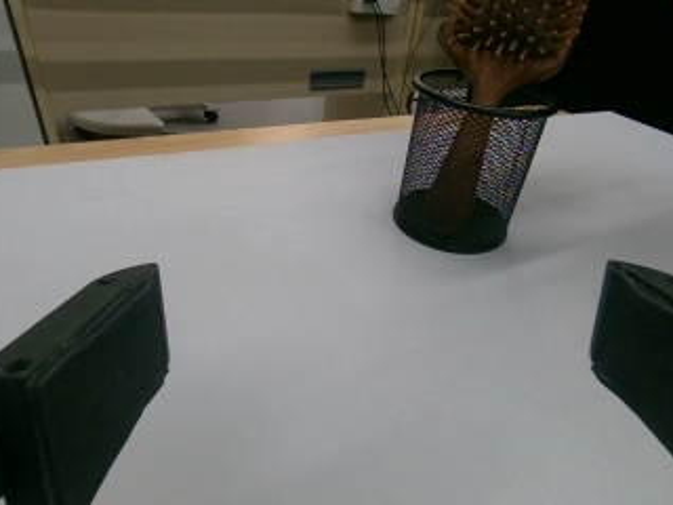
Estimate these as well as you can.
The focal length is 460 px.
Operator: Where in the image do you see the cup, and how far from the camera (in mm)?
Robot: column 472, row 158, 272 mm
Operator: In this picture, how far from the camera is the spot at column 202, row 116 (mm)?
Robot: 2086
Operator: Out of the spot at column 638, row 127 and the spot at column 324, row 354, which one is the farther away?
Robot: spot at column 638, row 127
